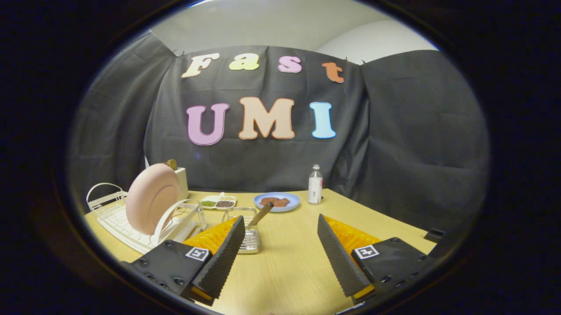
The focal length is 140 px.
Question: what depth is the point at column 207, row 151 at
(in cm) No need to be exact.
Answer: 88 centimeters, roughly.

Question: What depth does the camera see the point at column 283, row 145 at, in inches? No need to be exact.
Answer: Its depth is about 40 inches.

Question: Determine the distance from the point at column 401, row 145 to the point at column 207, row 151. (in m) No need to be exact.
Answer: It's about 1.37 meters.

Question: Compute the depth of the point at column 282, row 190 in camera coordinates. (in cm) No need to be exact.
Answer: Close to 100 centimeters.

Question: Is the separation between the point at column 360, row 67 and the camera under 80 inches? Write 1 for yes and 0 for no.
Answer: 1

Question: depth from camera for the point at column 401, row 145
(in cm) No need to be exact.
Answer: Estimated at 77 centimeters.

